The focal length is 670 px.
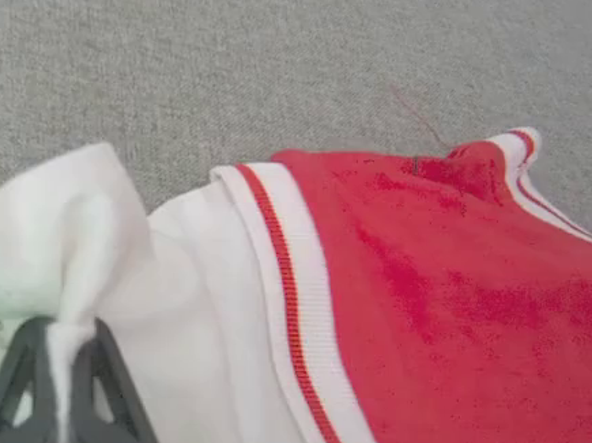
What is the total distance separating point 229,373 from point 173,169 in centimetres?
5.6

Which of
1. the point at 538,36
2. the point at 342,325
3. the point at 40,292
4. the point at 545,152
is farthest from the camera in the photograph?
the point at 538,36

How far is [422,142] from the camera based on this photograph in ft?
0.74

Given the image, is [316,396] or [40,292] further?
[316,396]

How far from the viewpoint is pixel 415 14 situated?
268 millimetres

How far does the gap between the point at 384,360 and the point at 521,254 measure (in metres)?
0.06

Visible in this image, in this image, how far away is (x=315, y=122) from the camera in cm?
20.3

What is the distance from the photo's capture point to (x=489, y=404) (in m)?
0.18

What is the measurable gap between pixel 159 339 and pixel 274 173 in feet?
0.20

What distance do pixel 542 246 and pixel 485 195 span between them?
0.02 metres

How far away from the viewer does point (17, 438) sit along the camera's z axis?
71mm

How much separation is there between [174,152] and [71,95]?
0.03 metres

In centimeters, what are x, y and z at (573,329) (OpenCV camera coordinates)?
(6.9, 2.8, 20.1)

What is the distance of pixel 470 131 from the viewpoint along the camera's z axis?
242 mm

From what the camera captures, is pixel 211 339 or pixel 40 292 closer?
pixel 40 292

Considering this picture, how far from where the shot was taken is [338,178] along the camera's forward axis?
183 millimetres

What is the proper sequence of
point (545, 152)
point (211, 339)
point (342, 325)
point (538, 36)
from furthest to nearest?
point (538, 36)
point (545, 152)
point (342, 325)
point (211, 339)

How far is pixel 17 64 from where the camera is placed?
0.516 feet

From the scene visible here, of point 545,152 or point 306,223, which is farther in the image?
point 545,152

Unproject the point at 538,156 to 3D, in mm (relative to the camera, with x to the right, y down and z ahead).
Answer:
(76, -21, 253)

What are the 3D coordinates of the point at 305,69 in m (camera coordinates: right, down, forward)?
(0.002, -0.046, 0.215)

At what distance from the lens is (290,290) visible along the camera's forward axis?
156mm
